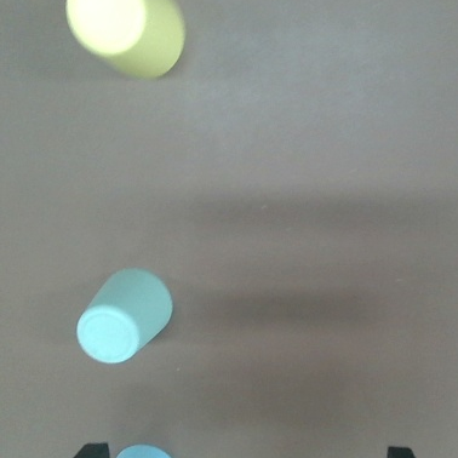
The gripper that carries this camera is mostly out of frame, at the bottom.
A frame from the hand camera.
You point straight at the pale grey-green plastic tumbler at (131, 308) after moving 12.3 cm left and 1.1 cm up.
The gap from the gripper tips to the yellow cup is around 31.5 cm.
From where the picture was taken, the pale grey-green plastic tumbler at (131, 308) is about 41.8 cm away.
